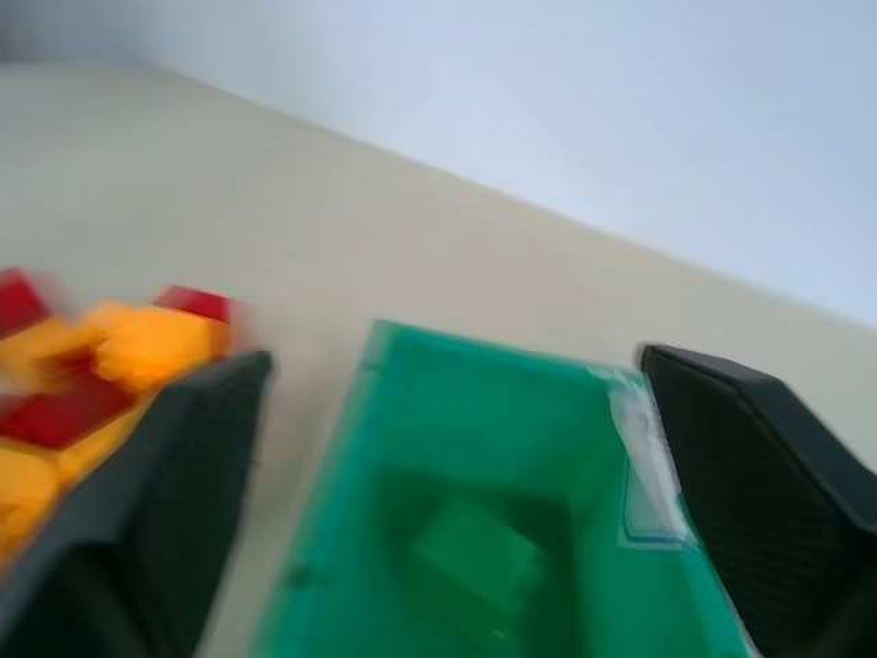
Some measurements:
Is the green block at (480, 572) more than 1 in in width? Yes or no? Yes
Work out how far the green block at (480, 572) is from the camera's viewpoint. 7.9 in
